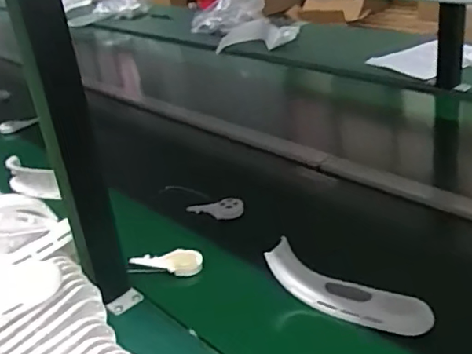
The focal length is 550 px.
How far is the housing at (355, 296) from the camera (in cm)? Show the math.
Edges: (264, 254), (430, 330)
Real span: about 21.4 cm
Apparent span = sqrt((430 - 264)^2 + (330 - 254)^2) = 183 px
Distance from the camera = focal length * real span / apparent span = 550 * 21.4 / 183 = 64.3 cm
